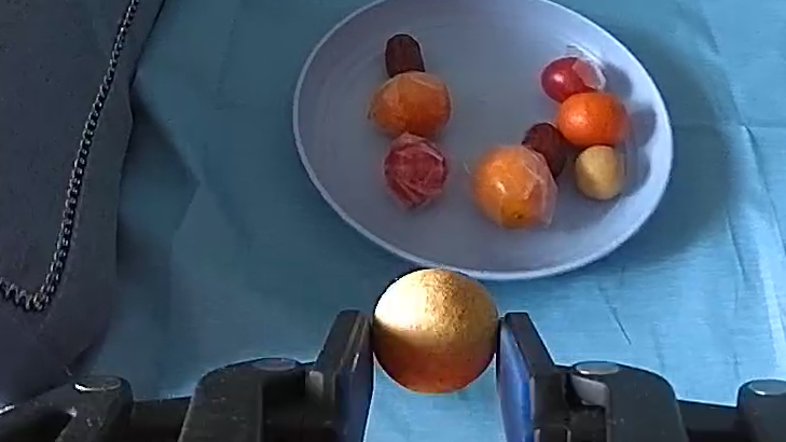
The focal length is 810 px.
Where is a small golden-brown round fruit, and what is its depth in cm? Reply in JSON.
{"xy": [433, 329], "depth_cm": 13.6}
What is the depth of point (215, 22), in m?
0.472
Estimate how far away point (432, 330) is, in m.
0.135
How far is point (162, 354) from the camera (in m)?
0.329
